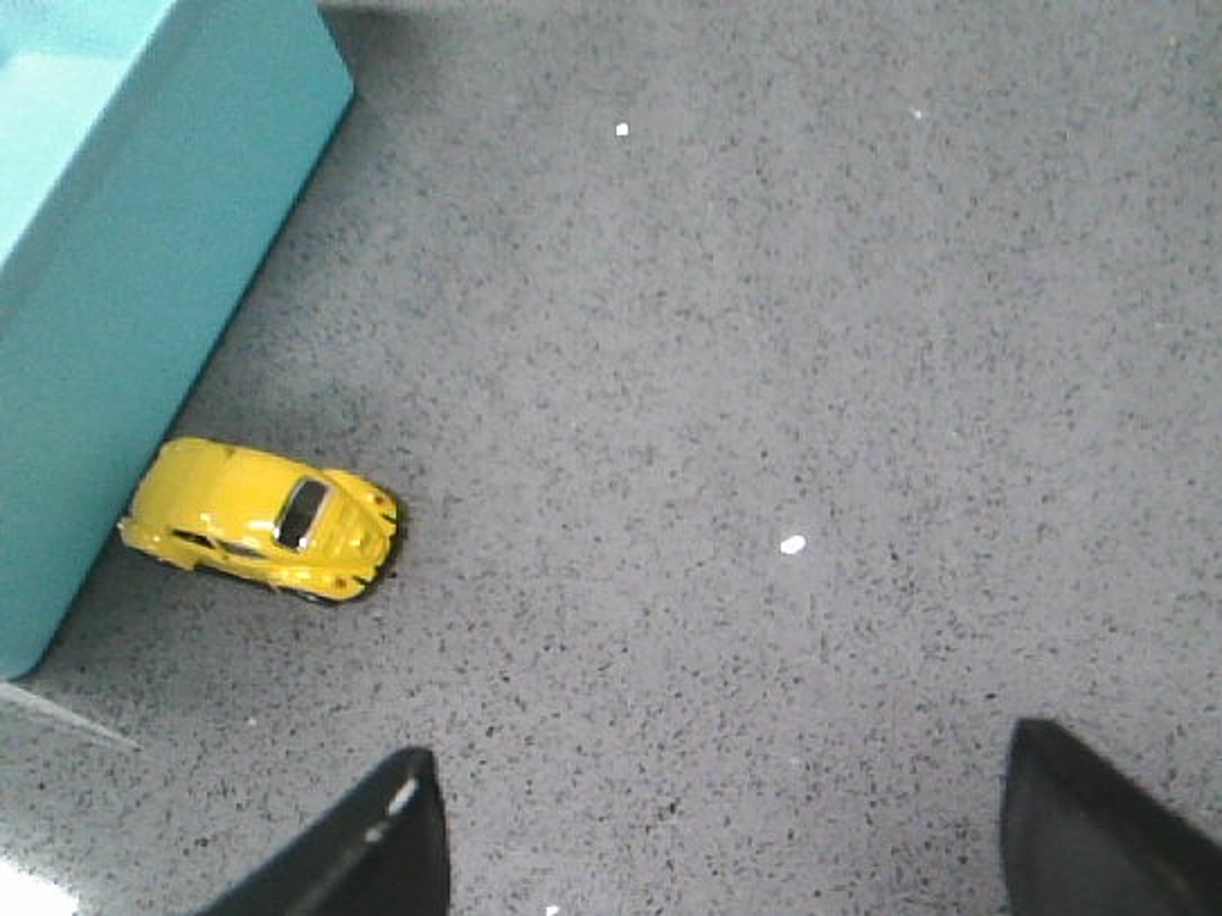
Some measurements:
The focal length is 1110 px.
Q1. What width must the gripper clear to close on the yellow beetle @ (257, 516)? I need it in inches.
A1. Best guess: 1.7 inches.

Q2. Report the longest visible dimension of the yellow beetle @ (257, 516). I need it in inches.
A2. It comes to about 3.8 inches.

